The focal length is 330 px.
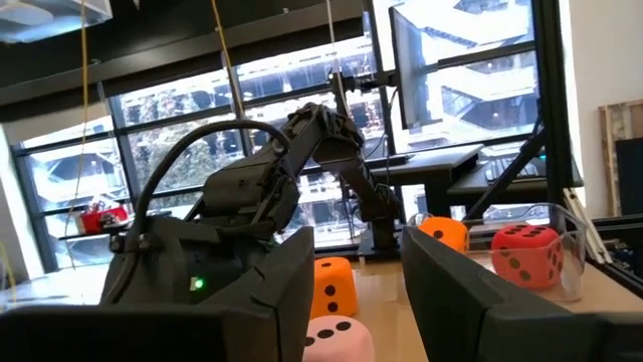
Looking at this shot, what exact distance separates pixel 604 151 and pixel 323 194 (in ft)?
7.669

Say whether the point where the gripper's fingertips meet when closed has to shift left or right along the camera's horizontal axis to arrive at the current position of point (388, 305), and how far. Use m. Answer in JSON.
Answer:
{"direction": "right", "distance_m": 0.096}

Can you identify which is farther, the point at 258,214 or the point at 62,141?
the point at 62,141

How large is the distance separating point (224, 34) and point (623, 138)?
11.485 feet

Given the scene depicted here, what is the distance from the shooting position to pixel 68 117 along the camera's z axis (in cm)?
360.2

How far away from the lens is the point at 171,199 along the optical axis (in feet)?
11.920

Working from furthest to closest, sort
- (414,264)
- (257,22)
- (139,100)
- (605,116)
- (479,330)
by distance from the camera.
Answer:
(139,100) → (257,22) → (605,116) → (414,264) → (479,330)

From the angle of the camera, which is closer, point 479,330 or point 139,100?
point 479,330

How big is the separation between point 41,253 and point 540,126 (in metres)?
5.304

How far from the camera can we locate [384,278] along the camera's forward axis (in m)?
0.647

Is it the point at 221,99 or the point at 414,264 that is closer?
the point at 414,264

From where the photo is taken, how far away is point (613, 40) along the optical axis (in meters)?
2.413

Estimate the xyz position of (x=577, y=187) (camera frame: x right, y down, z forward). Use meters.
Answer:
(0.524, 0.005, 0.666)

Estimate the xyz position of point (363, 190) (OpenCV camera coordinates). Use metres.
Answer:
(0.078, 0.011, 0.655)

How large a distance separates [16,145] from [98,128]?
3.672ft

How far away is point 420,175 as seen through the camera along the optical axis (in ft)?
3.566

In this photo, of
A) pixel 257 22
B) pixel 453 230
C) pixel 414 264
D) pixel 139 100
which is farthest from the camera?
pixel 139 100

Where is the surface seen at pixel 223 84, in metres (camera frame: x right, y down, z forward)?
(-1.041, -1.032, 3.347)

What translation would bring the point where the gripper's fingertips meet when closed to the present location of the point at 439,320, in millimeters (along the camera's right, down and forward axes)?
(17, 13, -32)

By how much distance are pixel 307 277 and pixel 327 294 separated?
1.474 feet

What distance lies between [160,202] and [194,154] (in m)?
0.722

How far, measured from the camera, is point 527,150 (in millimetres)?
637

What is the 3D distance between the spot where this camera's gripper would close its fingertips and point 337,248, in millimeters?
716

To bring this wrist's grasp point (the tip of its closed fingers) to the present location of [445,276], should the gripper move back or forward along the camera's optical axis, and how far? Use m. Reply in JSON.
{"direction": "back", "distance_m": 0.036}

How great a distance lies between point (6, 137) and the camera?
3.794 metres

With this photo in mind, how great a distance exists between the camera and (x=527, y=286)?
19.37 inches

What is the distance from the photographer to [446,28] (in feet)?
9.809
